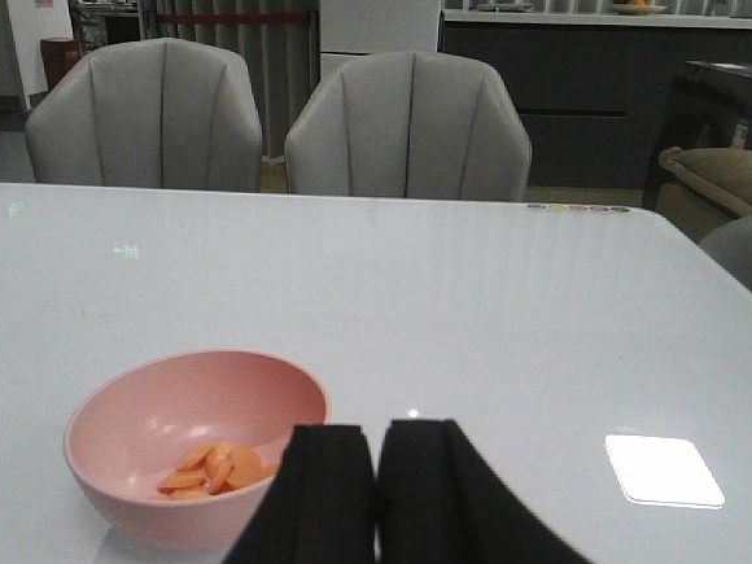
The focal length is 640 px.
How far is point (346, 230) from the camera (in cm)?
79.3
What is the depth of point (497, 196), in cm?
120.5
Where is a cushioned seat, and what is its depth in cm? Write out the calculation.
Pixel: (158, 113)
Edges: (36, 108), (257, 117)
Span in pixels = sqrt((257 - 36)^2 + (117 - 108)^2) = 221 px
Actual span: about 44.1 cm
Distance = focal length * actual span / span in pixels = 640 * 44.1 / 221 = 127.7 cm
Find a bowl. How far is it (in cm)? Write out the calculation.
Pixel: (144, 420)
Edges: (116, 527), (250, 352)
Span in pixels = sqrt((250 - 116)^2 + (527 - 352)^2) = 220 px
Actual span: about 12.5 cm
Distance = focal length * actual span / span in pixels = 640 * 12.5 / 220 = 36.4 cm
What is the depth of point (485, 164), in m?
1.22
